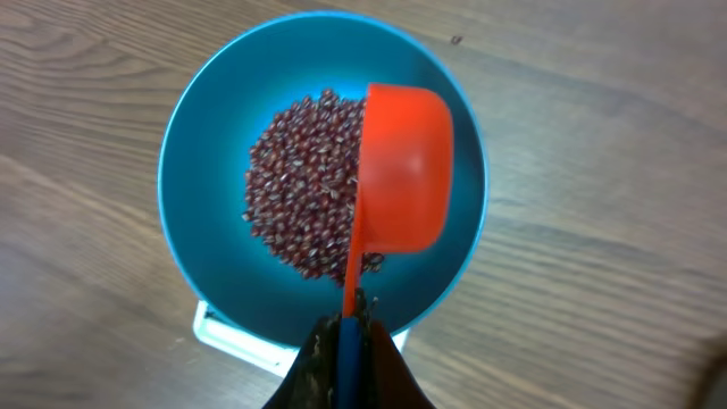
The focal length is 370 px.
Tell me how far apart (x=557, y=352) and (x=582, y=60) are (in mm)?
209

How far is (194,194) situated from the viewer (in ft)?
0.702

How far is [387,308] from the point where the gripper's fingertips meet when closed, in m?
0.109

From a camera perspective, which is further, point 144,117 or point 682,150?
point 144,117

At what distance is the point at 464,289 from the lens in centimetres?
27.0

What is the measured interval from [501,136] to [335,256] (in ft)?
0.483

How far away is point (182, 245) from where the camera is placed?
0.642 ft

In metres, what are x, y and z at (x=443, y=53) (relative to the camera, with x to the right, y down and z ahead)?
(0.062, -0.111, 0.273)

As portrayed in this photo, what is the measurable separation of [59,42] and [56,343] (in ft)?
0.864

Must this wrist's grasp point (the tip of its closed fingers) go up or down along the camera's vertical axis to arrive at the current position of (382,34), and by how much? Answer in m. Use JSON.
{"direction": "up", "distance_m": 0.117}

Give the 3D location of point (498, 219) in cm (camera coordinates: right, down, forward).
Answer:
(10.0, 1.2, 26.7)

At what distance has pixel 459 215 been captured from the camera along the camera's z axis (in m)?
0.197

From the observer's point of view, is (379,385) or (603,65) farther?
(603,65)

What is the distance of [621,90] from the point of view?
0.256 m

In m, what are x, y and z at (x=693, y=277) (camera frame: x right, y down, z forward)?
(0.227, 0.051, 0.249)

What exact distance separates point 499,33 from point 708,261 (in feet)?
0.698

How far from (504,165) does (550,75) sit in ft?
0.235

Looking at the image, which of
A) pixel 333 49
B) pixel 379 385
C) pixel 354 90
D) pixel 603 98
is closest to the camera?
pixel 379 385

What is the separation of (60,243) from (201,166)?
0.666 ft

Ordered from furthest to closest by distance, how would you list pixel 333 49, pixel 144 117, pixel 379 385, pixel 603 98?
pixel 144 117 → pixel 603 98 → pixel 333 49 → pixel 379 385

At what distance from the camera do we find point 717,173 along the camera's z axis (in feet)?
0.811

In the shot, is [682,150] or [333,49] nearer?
[333,49]

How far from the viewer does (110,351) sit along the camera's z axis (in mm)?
311

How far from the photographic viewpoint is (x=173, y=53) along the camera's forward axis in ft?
1.000

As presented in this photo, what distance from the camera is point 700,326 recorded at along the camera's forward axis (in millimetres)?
248

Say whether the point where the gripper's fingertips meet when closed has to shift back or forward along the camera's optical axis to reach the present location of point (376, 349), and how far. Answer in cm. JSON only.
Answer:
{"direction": "back", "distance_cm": 2.1}

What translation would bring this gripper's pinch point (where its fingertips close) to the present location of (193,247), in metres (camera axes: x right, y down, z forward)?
(-0.092, -0.010, 0.108)
